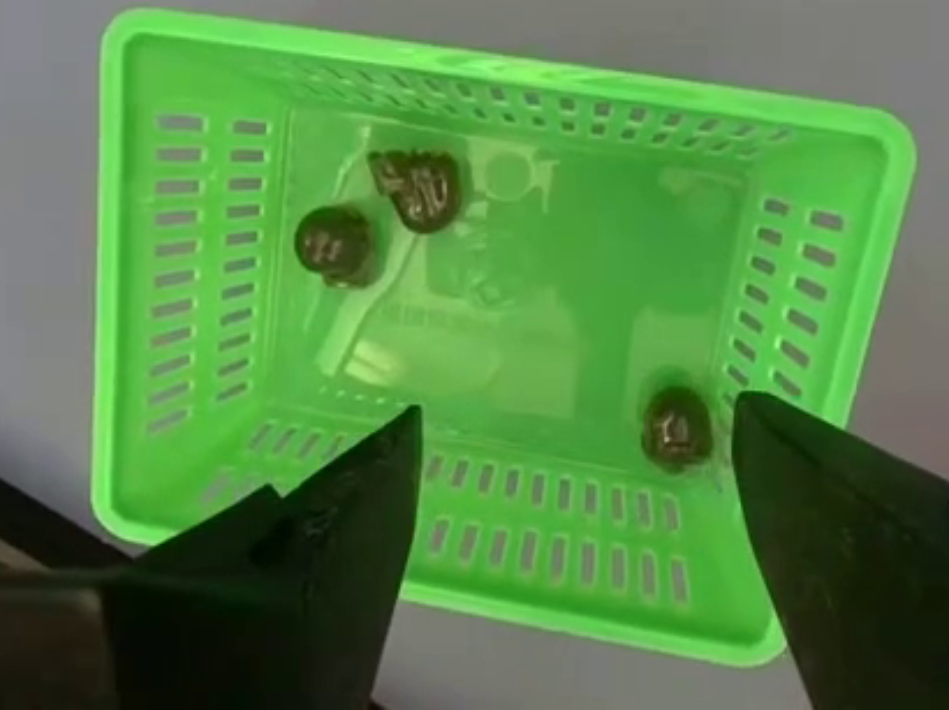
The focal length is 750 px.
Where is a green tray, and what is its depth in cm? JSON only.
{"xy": [209, 246], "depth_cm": 18.0}
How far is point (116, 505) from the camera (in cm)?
16.4
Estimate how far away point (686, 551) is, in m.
0.179
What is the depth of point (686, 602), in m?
0.164
